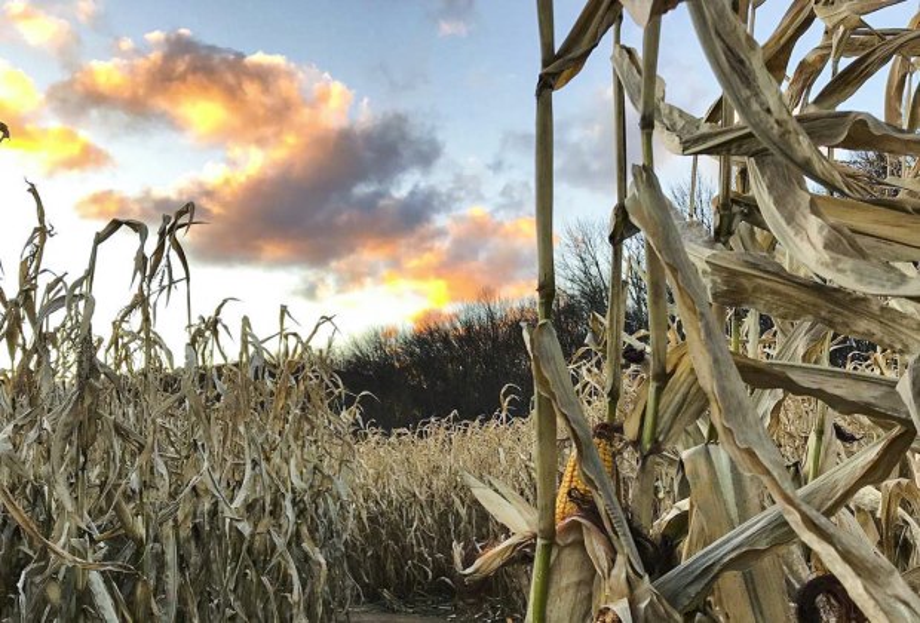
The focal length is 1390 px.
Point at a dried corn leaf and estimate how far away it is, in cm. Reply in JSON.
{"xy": [776, 527], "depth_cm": 160.3}
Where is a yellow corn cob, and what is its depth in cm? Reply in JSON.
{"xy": [576, 473], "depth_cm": 169.9}
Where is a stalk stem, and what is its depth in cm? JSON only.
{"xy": [652, 257], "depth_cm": 162.3}
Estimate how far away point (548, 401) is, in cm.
154.2
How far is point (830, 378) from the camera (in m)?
1.725
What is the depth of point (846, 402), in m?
1.702
